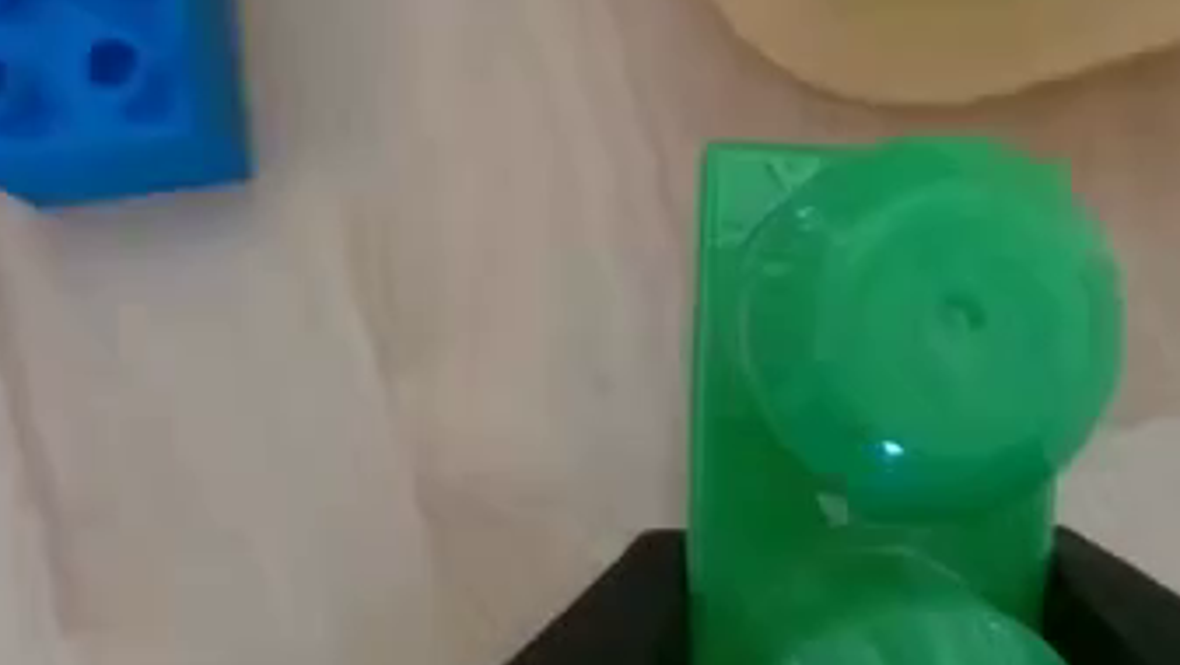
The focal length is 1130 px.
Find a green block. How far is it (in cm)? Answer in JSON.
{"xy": [912, 306], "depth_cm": 7.8}
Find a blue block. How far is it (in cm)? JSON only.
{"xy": [85, 12], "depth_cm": 13.7}
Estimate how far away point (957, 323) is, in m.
0.078
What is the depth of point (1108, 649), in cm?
8.0
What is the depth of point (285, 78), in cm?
15.6
